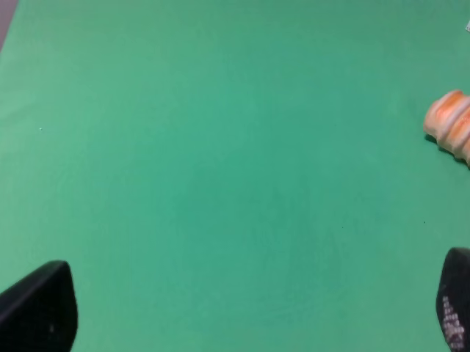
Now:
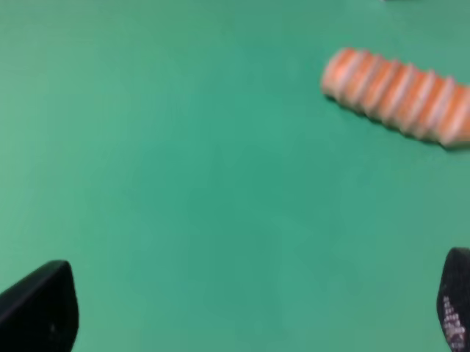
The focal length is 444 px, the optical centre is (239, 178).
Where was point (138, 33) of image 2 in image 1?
[250, 51]
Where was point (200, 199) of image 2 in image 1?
[286, 213]
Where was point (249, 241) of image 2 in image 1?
[329, 262]
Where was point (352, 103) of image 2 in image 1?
[453, 147]
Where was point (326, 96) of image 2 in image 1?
[426, 137]
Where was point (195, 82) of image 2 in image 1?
[297, 103]
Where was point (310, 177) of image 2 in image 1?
[399, 211]
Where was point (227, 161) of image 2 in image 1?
[317, 182]
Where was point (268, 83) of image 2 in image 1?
[368, 115]
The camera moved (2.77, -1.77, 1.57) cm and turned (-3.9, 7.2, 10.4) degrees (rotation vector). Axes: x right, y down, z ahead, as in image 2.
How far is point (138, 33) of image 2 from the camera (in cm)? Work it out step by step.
In image 1: (250, 51)
Lens distortion: small
Corrected for the turn = (250, 51) rotated by (3.9, -7.2, -10.4) degrees = (167, 22)
Parallax in x = 167 - 138 = 29 px
Pixels from centre = 167 - 239 = -72 px
Depth = (focal length · move right - pixels from centre · move ahead) / parallax = (444 · 2.77 - (-72) · 1.57) / 29 = (1229.88 - (-113.04)) / 29 = 1342.92 / 29 = 46.3 cm
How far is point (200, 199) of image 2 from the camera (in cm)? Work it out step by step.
In image 1: (286, 213)
Lens distortion: small
Corrected for the turn = (286, 213) rotated by (3.9, -7.2, -10.4) degrees = (233, 179)
Parallax in x = 233 - 200 = 33 px
Pixels from centre = 233 - 239 = -6 px
Depth = (focal length · move right - pixels from centre · move ahead) / parallax = (444 · 2.77 - (-6) · 1.57) / 33 = (1229.88 - (-9.42)) / 33 = 1239.3 / 33 = 37.6 cm
